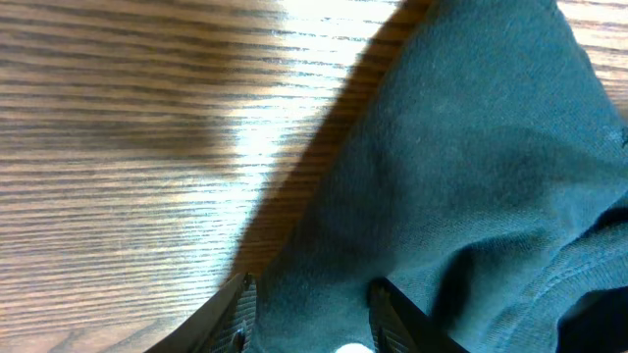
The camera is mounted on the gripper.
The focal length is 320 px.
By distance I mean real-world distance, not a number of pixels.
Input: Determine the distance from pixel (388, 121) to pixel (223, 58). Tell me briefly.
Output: roughly 55 mm
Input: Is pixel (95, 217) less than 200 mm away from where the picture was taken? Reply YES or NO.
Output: YES
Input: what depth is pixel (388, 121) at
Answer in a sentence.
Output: I'd say 104 mm.
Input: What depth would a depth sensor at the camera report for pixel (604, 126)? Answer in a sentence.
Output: It's roughly 120 mm from the lens.
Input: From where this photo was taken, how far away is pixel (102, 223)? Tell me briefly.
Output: Somewhere near 113 mm.
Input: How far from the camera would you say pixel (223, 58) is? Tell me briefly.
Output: Roughly 94 mm from the viewpoint.
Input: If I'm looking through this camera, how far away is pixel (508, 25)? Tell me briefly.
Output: 96 mm or so.
